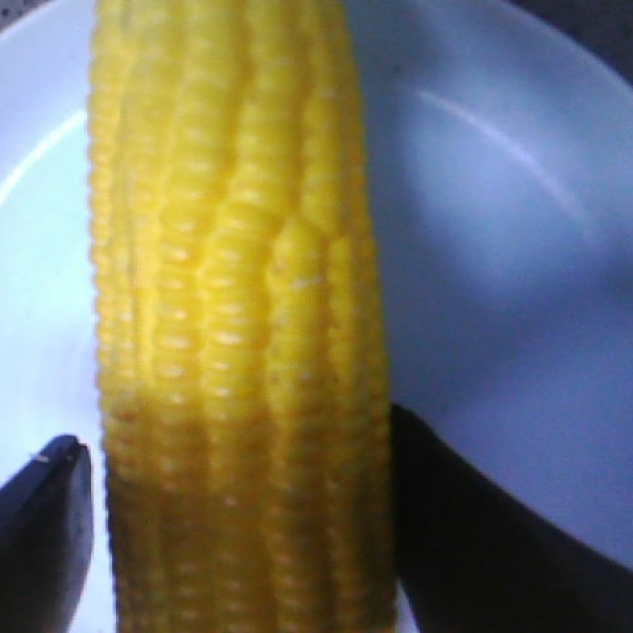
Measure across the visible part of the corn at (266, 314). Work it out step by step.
True span ≈ 4.3 cm
Edge pixels: (97, 323), (380, 308)
Apparent span = √((380 - 97)² + (323 - 308)²) = 283 px
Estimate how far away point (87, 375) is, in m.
0.152
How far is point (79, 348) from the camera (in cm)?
15.1
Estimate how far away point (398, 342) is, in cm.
13.5
